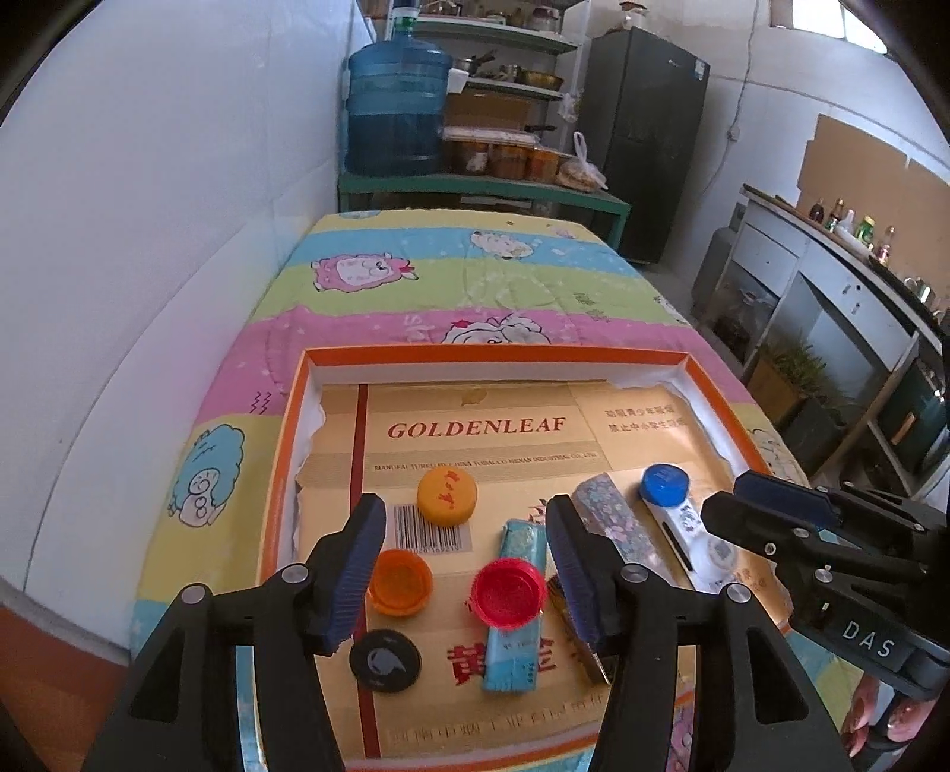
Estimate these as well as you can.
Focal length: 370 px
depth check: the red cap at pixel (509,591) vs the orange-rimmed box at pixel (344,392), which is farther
The orange-rimmed box.
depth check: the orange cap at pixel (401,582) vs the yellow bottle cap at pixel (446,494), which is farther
The yellow bottle cap.
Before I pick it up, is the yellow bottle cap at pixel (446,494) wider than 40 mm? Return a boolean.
False
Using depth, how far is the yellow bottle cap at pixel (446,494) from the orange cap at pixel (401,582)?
About 4.8 cm.
